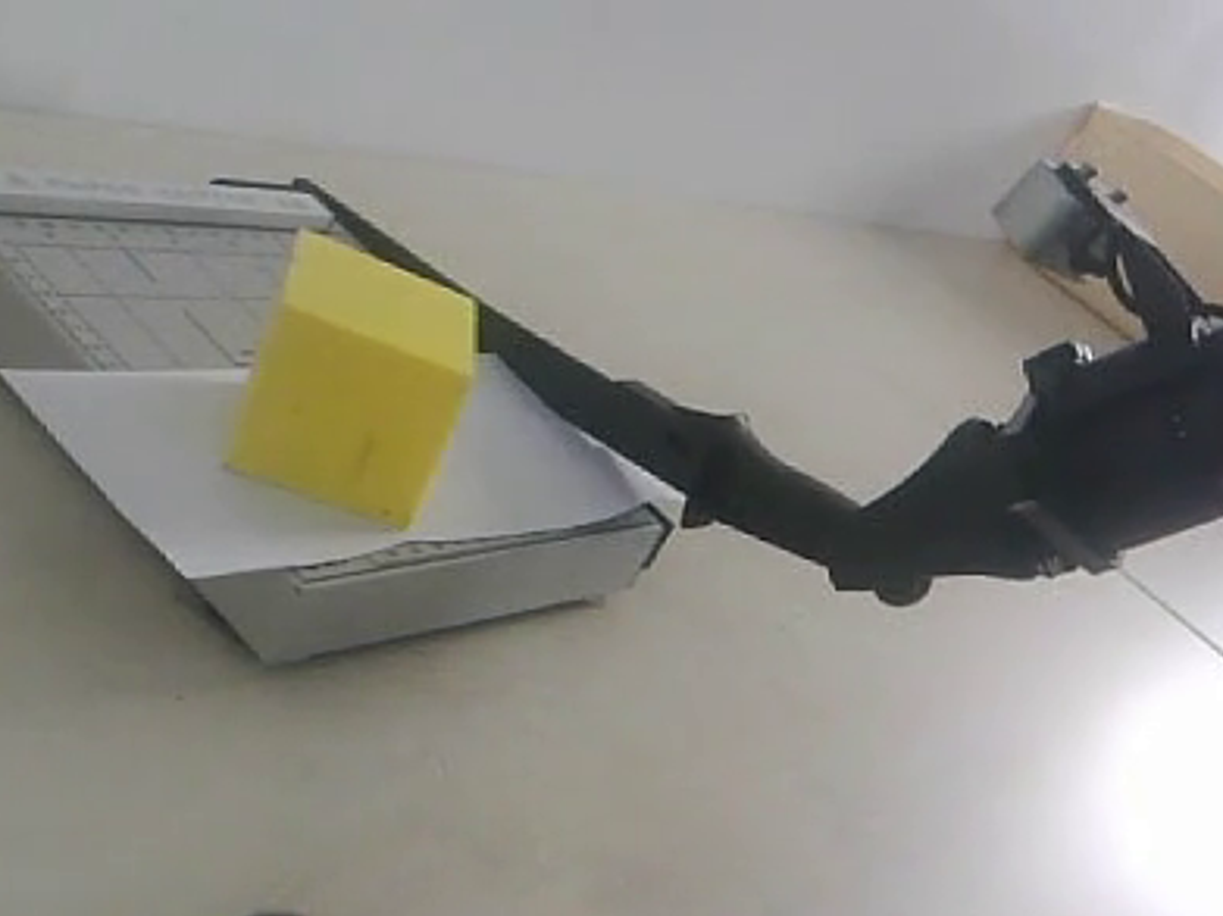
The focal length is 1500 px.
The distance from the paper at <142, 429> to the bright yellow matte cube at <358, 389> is 6.8 centimeters.
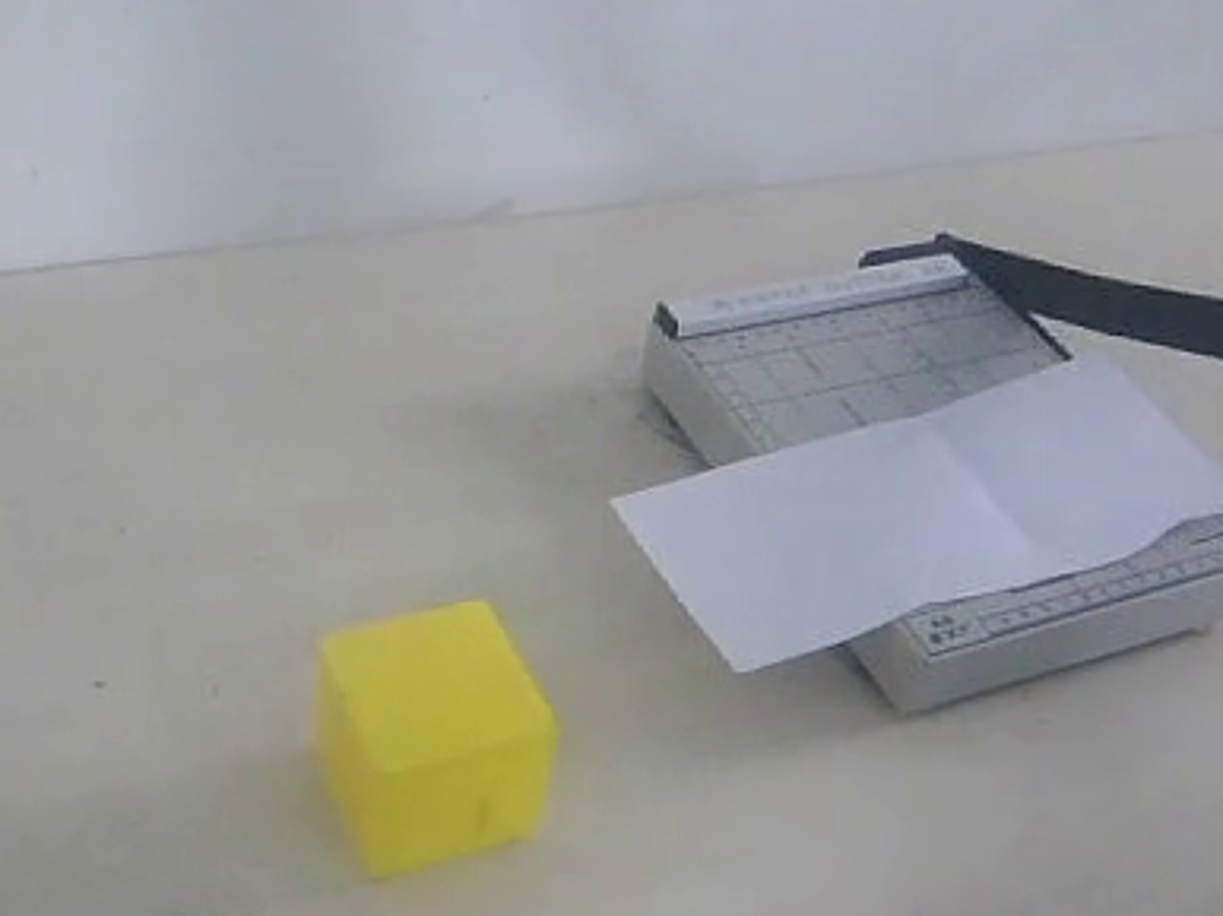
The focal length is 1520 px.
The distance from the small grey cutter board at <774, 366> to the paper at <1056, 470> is 12.9 centimeters.
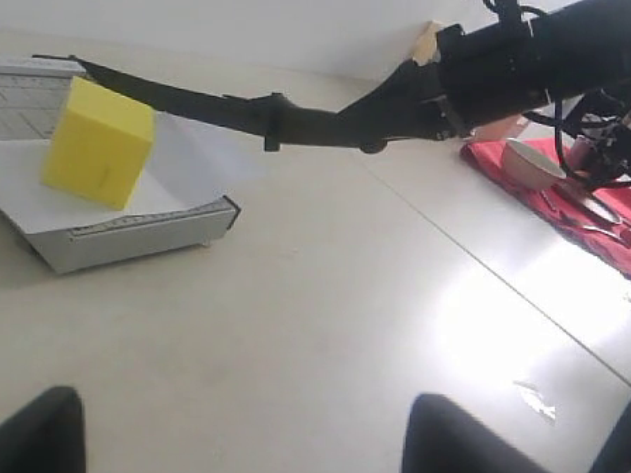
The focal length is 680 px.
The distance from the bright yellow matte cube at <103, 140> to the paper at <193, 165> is 13.8 centimeters.
